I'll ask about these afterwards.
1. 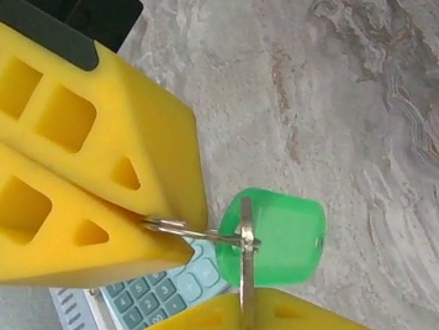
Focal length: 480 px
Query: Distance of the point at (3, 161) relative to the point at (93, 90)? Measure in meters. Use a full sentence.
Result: In the real scene, the point at (93, 90) and the point at (3, 161) are separated by 0.022 m, point to point.
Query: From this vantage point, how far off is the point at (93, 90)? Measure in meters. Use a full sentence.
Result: From where the picture was taken, the point at (93, 90) is about 0.091 m away.
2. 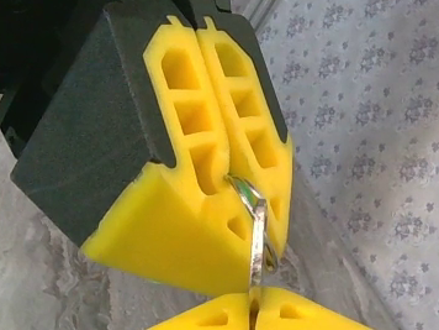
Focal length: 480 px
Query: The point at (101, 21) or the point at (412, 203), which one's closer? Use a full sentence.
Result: Between the point at (101, 21) and the point at (412, 203), the nearer to the camera turns out to be the point at (101, 21).
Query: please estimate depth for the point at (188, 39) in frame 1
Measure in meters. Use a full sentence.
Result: The photo places the point at (188, 39) in frame 1 at a depth of 0.521 m.
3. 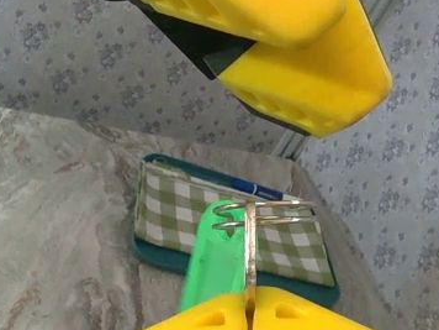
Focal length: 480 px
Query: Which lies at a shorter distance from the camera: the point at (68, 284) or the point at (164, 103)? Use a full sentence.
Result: Looking at the point at (68, 284) and the point at (164, 103), what sits nearer the lens is the point at (68, 284).
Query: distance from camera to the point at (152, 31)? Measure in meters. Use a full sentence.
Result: The point at (152, 31) has a depth from the camera of 0.765 m.
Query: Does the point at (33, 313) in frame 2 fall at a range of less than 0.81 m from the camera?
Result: yes
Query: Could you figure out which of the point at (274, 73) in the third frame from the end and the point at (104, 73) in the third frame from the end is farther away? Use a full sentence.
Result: Out of the point at (274, 73) in the third frame from the end and the point at (104, 73) in the third frame from the end, the one further from the camera is the point at (274, 73) in the third frame from the end.
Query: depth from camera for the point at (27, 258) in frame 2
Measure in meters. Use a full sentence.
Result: Seen from the camera, the point at (27, 258) in frame 2 lies at a depth of 0.500 m.
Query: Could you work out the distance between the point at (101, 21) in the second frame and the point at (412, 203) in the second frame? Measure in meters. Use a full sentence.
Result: Taking depth into account, the point at (101, 21) in the second frame and the point at (412, 203) in the second frame are 0.683 m apart.
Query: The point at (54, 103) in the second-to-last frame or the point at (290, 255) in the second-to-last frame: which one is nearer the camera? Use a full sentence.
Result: The nearer to the camera, of the point at (54, 103) in the second-to-last frame and the point at (290, 255) in the second-to-last frame, is the point at (54, 103) in the second-to-last frame.
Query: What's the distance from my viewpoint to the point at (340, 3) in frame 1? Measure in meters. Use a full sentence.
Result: The camera sees the point at (340, 3) in frame 1 at a depth of 0.441 m.
